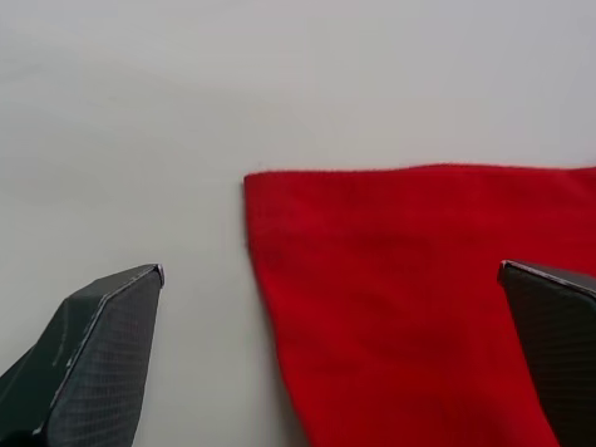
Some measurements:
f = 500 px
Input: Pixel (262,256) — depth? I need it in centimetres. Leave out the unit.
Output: 11.9
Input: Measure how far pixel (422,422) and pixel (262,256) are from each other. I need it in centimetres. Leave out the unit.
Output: 5.1
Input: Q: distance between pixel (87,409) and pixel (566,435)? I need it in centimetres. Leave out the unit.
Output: 7.1
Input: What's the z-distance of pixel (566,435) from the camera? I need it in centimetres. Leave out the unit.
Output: 7.7
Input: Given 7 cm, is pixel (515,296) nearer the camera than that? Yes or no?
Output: no
